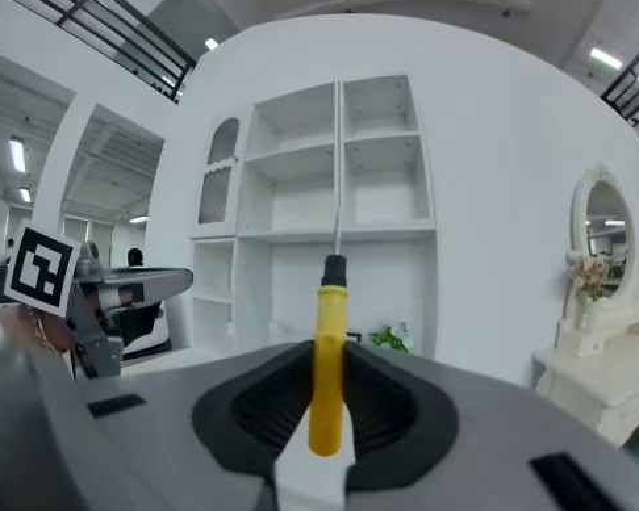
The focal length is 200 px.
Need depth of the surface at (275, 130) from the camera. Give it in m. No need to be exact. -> 0.94
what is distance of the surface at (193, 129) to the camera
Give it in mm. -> 1291
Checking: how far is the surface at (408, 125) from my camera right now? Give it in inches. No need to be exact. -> 28
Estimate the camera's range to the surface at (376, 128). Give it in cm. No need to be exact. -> 81
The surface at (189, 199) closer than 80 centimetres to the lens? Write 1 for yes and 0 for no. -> 0
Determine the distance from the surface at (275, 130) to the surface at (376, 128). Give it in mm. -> 529
